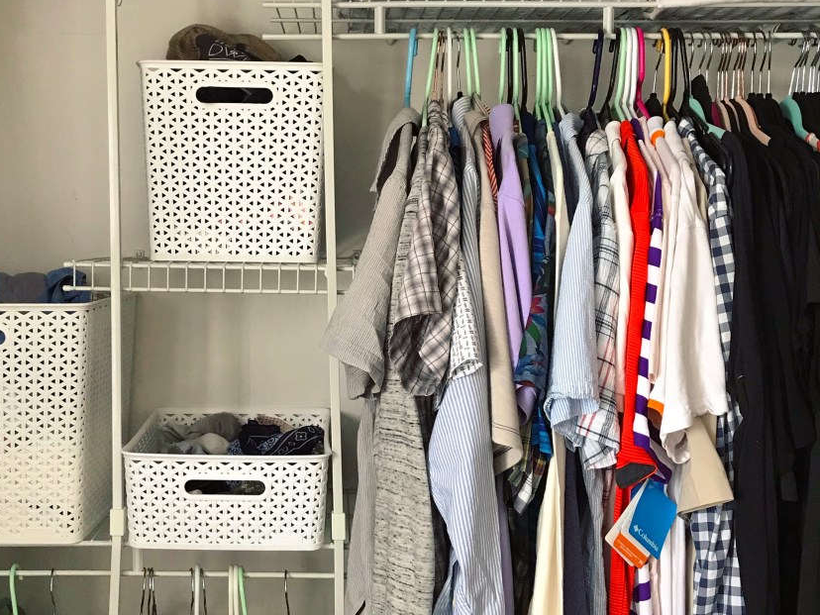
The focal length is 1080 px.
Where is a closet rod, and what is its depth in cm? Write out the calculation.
Pixel: (526, 36)
Edge pixels: (266, 36), (806, 32)
Size in pixels = √((806 − 266)² + (36 − 32)²) = 540 px
Actual size ≈ 83.1 cm
Depth = focal length × actual size ÷ size in pixels = 1080 × 83.1 ÷ 540 = 166.2 cm
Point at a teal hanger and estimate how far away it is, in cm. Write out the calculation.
Pixel: (789, 101)
Edge pixels: (795, 135), (803, 34)
Size in pixels = √((803 − 795)² + (135 − 34)²) = 101 px
Actual size ≈ 15.4 cm
Depth = focal length × actual size ÷ size in pixels = 1080 × 15.4 ÷ 101 = 164.7 cm
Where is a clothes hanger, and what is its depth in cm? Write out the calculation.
Pixel: (594, 81)
Edge pixels: (589, 127), (601, 30)
Size in pixels = √((601 − 589)² + (127 − 30)²) = 98 px
Actual size ≈ 14.8 cm
Depth = focal length × actual size ÷ size in pixels = 1080 × 14.8 ÷ 98 = 163.1 cm
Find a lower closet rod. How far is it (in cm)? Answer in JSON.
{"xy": [85, 572], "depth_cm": 181.4}
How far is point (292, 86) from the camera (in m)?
1.678
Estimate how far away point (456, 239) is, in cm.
149.9
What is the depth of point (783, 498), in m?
1.497
